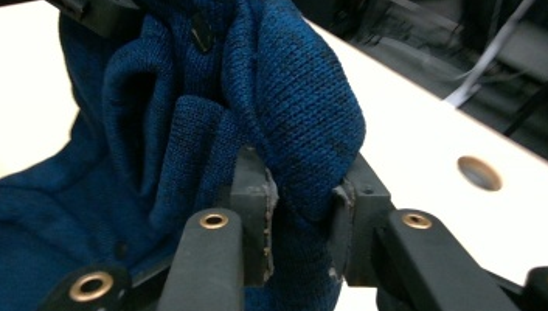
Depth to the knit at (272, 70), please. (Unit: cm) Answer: 8.6 cm.
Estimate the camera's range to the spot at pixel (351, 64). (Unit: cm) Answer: 46.6 cm.
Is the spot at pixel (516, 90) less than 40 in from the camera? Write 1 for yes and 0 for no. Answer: 0
